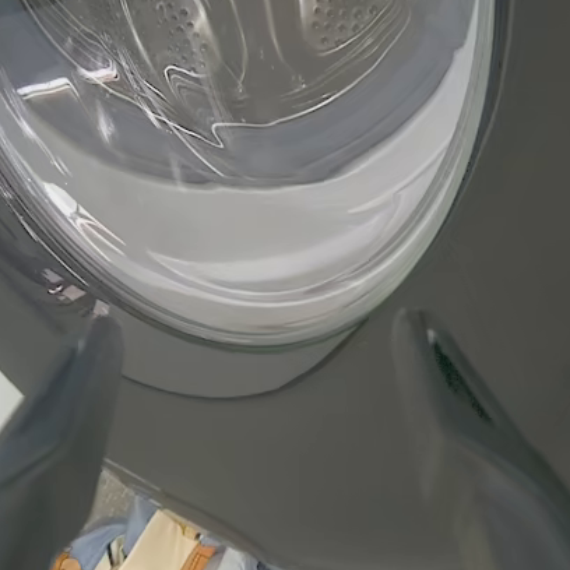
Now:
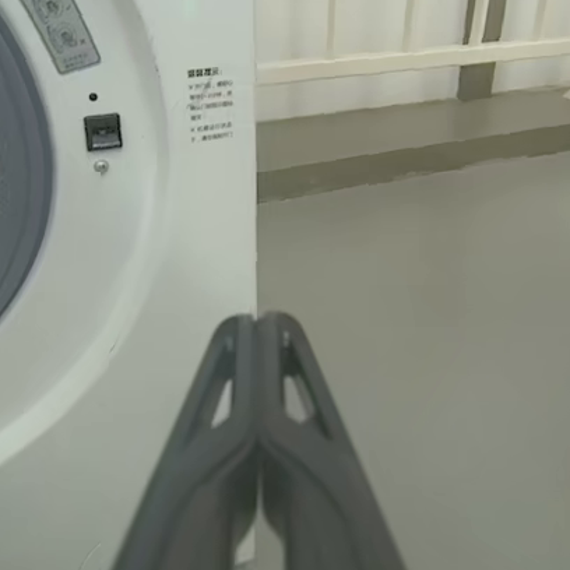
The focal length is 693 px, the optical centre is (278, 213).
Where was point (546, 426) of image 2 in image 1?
out of view
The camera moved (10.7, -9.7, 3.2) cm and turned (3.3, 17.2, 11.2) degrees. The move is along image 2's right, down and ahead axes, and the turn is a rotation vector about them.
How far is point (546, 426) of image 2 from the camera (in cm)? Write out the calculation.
Match in image 1: out of view, so can't triangulate
Depth by eye ~ 81.2 cm
